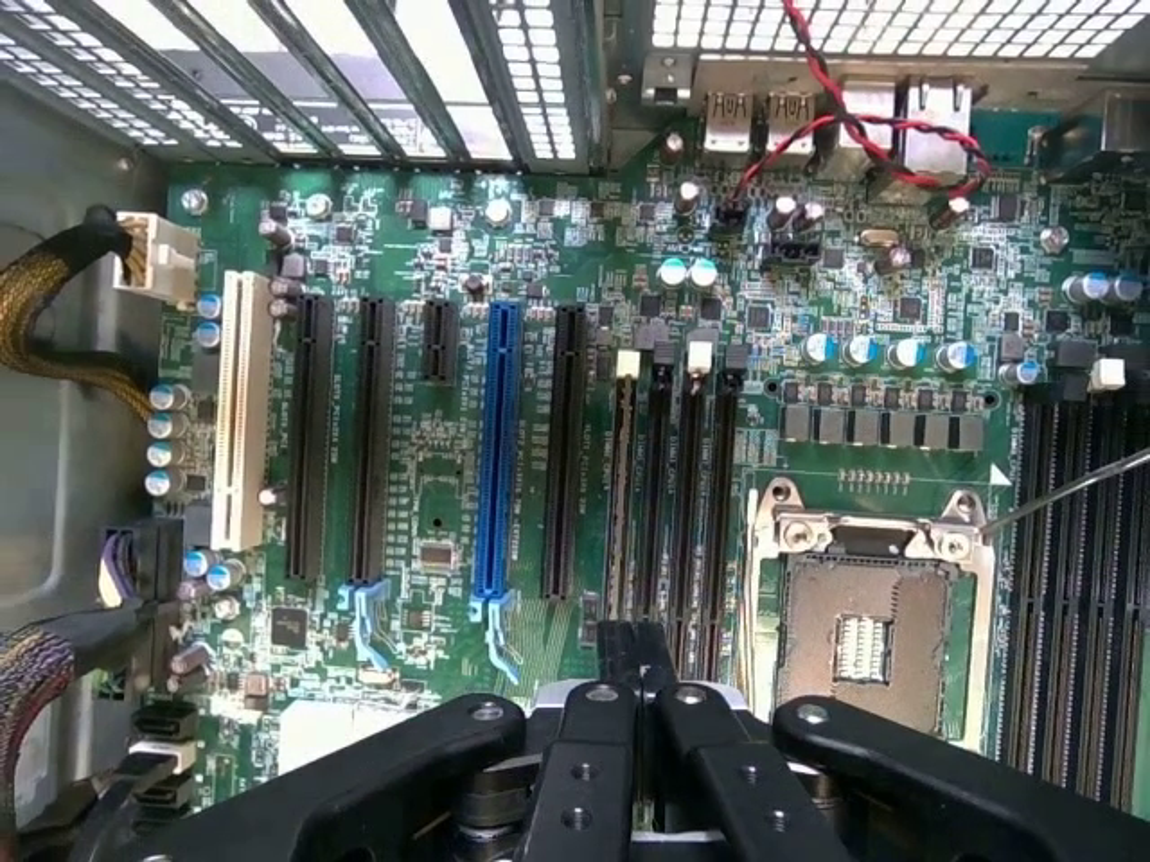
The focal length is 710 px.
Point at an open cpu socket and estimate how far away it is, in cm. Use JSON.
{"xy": [874, 631], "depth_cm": 21.7}
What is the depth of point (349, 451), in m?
0.226
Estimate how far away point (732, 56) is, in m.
0.183
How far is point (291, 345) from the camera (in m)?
0.227
